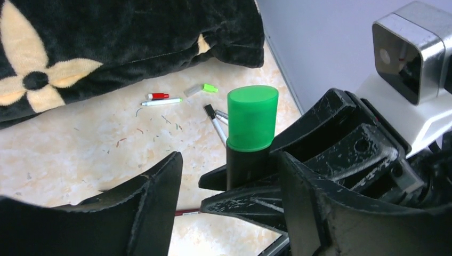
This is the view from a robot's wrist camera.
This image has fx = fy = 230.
To stretch a string straight from the camera to one object, which needs the shorter string, the white pen at <178, 100> or the green cap at <251, 100>?

the green cap

Counting the green cap at <251, 100> and the white pen at <178, 100>, how many lie further right in the image than the white pen at <178, 100>: none or one?

one

Is the white pen at <178, 100> the wrong answer to 'which is more to the right in this image, the white pen at <178, 100> or the green cap at <251, 100>?'

yes

